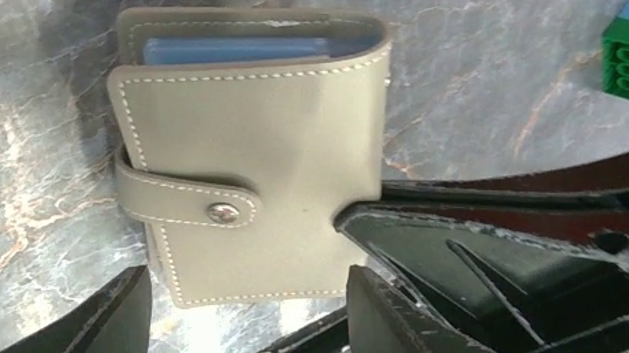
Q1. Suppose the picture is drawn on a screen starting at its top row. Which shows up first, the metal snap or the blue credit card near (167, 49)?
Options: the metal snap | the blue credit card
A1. the blue credit card

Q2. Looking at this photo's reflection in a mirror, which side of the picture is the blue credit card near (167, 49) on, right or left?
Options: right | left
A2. right

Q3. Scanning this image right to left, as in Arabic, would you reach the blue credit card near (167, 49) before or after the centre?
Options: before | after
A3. after

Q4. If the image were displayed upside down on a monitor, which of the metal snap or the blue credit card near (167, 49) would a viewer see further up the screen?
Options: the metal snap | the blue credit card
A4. the metal snap

